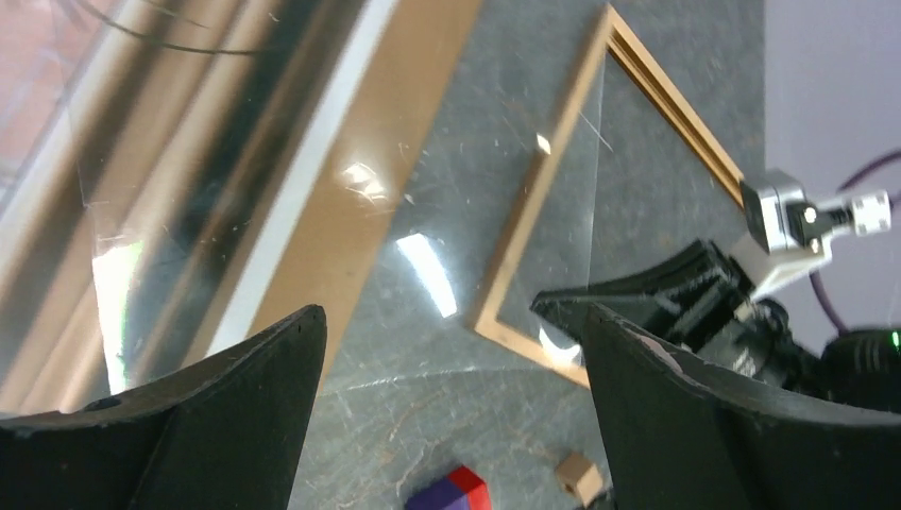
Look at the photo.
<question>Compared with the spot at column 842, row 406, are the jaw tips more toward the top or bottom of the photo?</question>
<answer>top</answer>
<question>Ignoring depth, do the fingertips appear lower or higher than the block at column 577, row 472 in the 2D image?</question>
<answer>higher</answer>
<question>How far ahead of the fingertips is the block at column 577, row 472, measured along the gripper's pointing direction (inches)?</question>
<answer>approximately 1.5 inches</answer>
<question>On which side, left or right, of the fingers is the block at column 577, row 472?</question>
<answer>right</answer>
